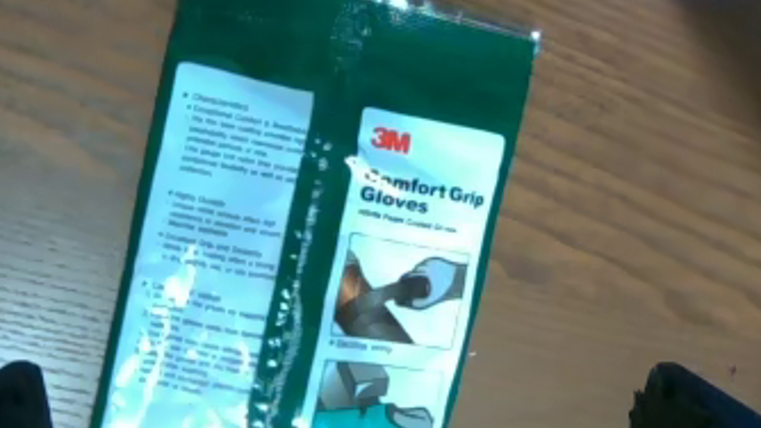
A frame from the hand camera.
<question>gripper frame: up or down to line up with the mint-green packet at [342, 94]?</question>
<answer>down</answer>
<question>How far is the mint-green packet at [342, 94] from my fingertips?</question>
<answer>18.8 centimeters</answer>
